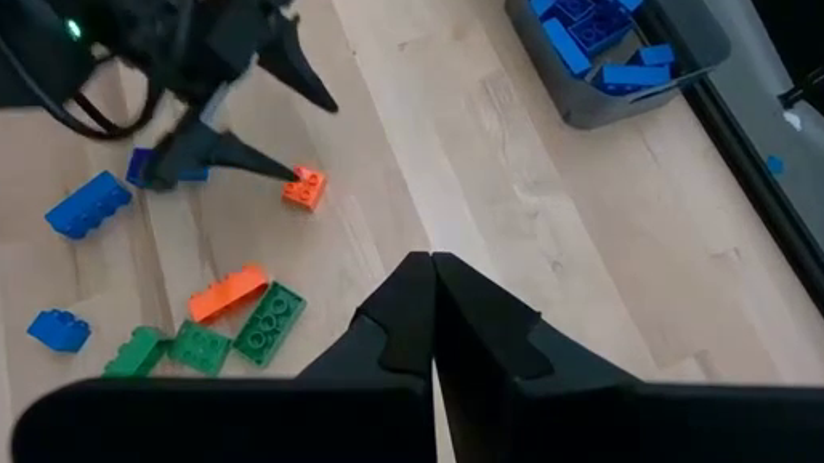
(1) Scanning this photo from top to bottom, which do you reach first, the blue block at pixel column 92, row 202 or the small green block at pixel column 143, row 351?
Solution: the blue block
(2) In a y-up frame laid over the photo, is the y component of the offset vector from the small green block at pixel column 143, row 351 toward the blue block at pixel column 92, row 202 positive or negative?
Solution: positive
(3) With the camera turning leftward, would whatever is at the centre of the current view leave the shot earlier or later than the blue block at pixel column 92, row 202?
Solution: earlier
